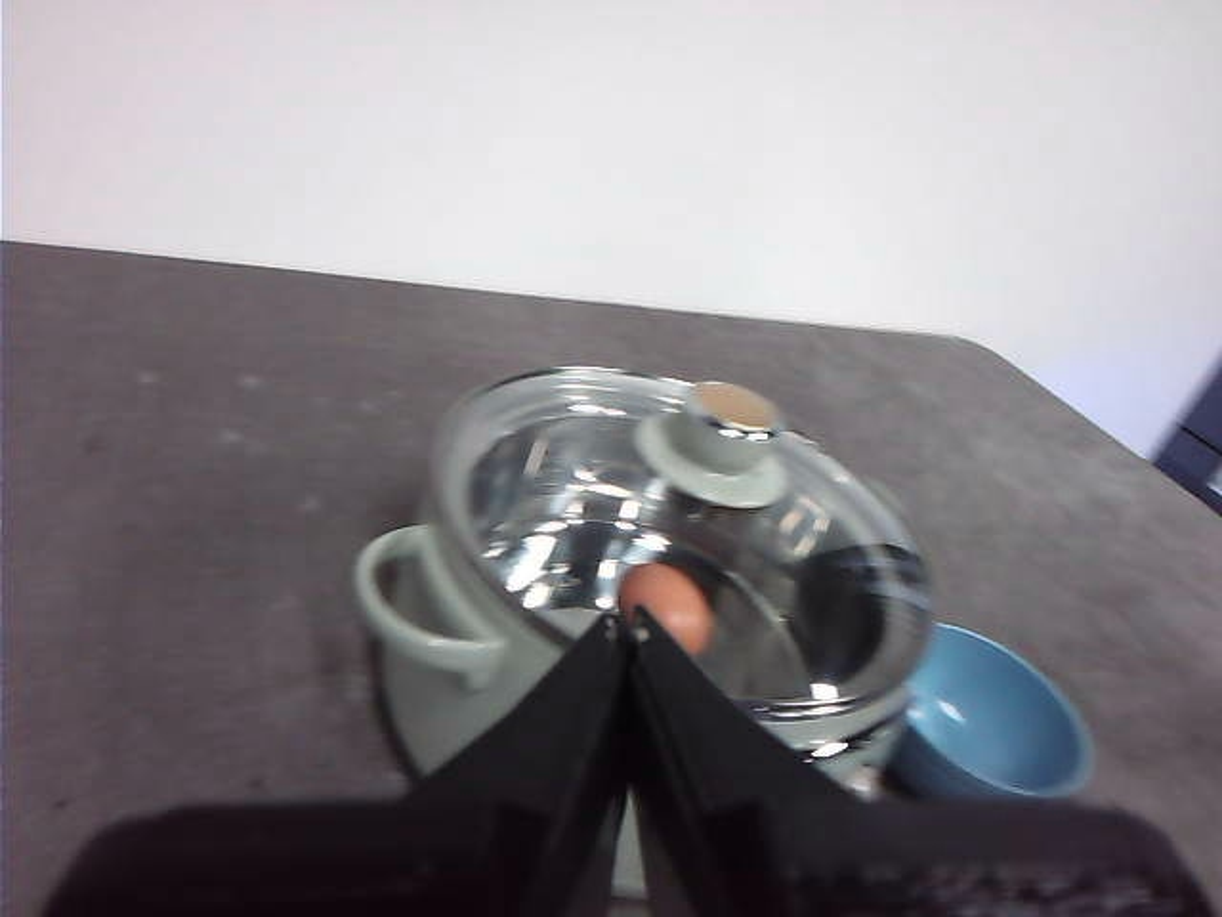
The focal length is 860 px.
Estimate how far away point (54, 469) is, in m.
0.497
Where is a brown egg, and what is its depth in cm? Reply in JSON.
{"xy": [659, 587], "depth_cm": 43.3}
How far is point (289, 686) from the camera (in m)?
0.423
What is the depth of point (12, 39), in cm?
62.0
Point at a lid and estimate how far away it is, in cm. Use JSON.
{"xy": [579, 476], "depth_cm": 46.9}
